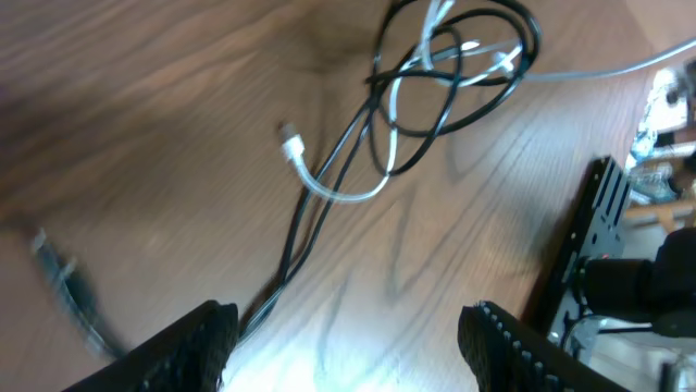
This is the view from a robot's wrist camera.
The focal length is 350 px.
Estimate how far the surface at (25, 322) lies from the surface at (477, 139) in the physical scene. Measure in inches. A rough figure will do.
Answer:
About 16 inches.
i need the depth for the surface at (59, 353)
Measure in inches. A rough figure will do.
Answer:
It's 8 inches away.
From the viewpoint of this shot, is the surface at (625, 277) under 30 inches away? Return a boolean.
Answer:
True
is the camera less than 20 inches away from the surface at (353, 196)
Return a boolean.
Answer:
True
From the camera, how far is the surface at (477, 139)? Measure in inches. A rough figure will do.
Answer:
It's roughly 16 inches from the lens.
